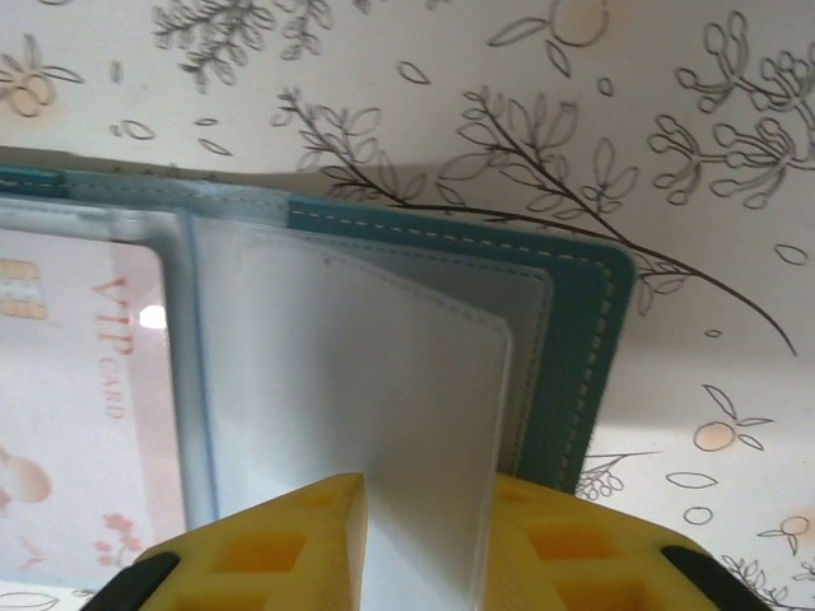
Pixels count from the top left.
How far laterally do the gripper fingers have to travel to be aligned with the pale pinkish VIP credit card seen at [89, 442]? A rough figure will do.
About 7 centimeters to the left, I think.
